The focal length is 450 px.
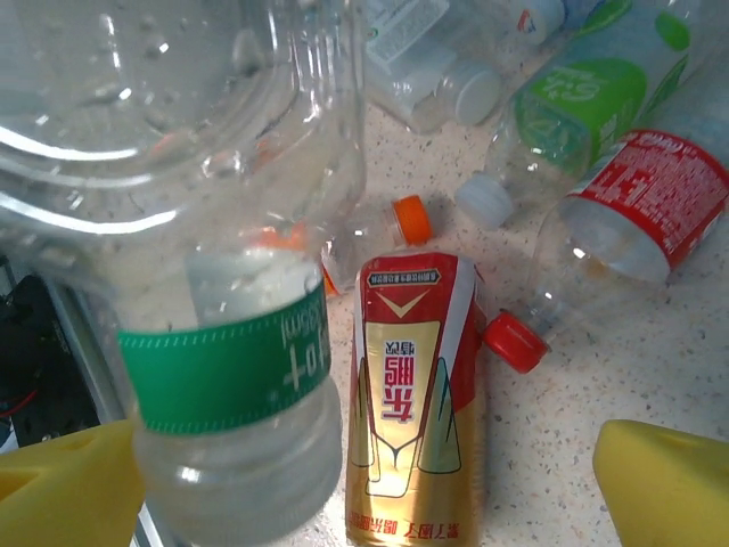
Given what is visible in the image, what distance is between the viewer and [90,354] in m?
0.388

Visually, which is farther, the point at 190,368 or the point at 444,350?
the point at 444,350

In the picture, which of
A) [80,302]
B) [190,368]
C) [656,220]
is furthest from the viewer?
[80,302]

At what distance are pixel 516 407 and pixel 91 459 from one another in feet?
0.711

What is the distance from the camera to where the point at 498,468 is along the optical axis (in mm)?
237

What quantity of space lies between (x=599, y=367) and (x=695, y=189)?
98 mm

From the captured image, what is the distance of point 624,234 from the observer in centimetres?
20.0

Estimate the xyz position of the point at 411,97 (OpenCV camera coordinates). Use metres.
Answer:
(0.030, -0.120, 0.295)

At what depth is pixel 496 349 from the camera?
0.219 metres

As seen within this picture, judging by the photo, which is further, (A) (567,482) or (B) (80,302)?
(B) (80,302)

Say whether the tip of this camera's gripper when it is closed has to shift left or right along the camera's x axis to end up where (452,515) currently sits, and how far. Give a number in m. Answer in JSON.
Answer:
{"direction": "right", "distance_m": 0.036}

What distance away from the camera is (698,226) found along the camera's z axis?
0.655 feet

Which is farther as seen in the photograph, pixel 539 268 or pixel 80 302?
pixel 80 302

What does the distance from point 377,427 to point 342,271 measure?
10.5 cm

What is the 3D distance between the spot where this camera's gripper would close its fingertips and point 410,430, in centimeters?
11.2

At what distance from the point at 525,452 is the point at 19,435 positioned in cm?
40.6

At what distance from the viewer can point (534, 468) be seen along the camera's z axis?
0.230m

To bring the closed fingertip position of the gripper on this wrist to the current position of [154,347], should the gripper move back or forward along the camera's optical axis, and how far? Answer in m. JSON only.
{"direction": "back", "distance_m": 0.028}

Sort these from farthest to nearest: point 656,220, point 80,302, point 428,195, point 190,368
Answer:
point 80,302
point 428,195
point 656,220
point 190,368

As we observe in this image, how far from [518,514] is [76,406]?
1.138ft

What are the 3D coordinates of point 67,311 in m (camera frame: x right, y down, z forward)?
(-0.283, 0.032, 0.419)

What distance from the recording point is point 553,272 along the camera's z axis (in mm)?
224

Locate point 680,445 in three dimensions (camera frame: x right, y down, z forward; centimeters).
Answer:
(5.5, 2.9, 7.7)

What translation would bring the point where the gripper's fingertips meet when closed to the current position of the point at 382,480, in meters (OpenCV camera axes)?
(0.006, 0.054, 0.102)

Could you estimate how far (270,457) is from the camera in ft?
0.247

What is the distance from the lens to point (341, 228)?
10.84 inches

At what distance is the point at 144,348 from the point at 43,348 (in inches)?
16.44
